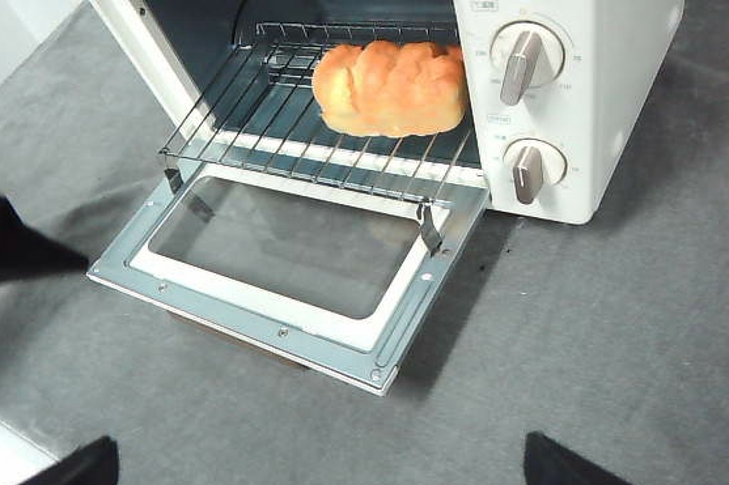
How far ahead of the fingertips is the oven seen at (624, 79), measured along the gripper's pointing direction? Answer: about 10.0 in
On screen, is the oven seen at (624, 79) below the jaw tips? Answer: no
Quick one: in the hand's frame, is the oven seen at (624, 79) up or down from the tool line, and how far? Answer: 2.9 in up
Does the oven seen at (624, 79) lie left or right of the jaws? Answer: right
